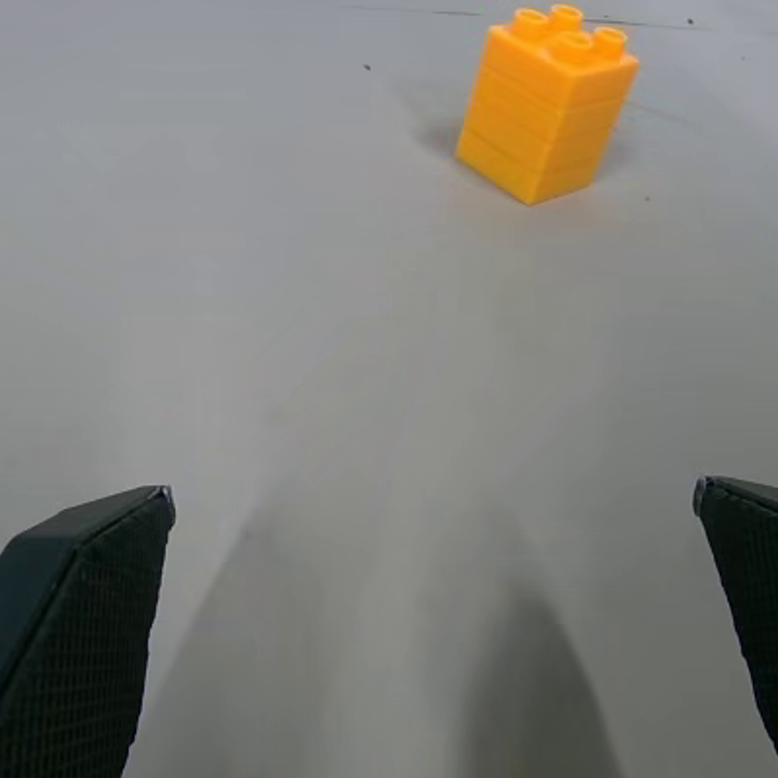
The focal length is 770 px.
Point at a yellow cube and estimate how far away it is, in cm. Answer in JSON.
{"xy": [548, 106], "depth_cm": 19.9}
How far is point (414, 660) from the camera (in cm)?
11.7
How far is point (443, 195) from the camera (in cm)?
21.3
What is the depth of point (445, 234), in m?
0.200
